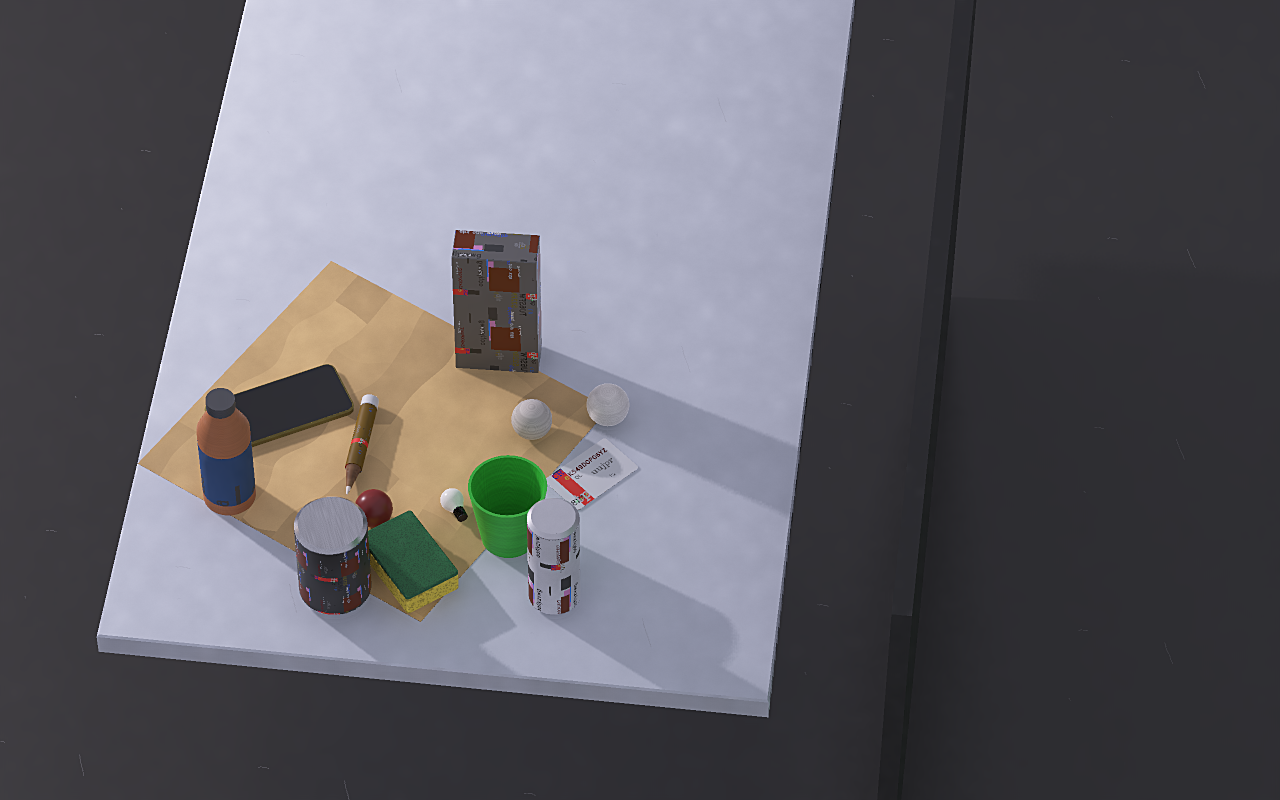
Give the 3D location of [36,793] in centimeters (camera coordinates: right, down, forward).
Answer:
(-69.6, 45.4, 546.9)

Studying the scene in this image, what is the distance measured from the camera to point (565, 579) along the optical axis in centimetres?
478.9

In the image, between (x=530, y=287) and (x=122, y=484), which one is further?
(x=122, y=484)

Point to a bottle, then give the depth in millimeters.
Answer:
(225, 455), 4838 millimeters

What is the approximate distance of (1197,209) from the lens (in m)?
6.046

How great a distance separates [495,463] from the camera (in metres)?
4.861

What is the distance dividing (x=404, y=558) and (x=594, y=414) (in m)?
0.272

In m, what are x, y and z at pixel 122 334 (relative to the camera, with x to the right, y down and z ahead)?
(-0.644, -0.082, 5.906)

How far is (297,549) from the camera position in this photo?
188.15 inches

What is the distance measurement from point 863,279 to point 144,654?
144.1 centimetres

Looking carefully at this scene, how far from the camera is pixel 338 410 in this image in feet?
16.383

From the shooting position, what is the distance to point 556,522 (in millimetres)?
4742

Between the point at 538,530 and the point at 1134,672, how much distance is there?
1106mm

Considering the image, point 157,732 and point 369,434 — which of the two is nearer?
point 369,434

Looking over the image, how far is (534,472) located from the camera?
485.6 centimetres

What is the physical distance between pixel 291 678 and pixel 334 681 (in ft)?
0.167

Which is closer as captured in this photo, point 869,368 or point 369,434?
point 369,434

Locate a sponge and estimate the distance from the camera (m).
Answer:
(410, 562), 4.839 m

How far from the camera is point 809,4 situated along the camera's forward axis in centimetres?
538.3
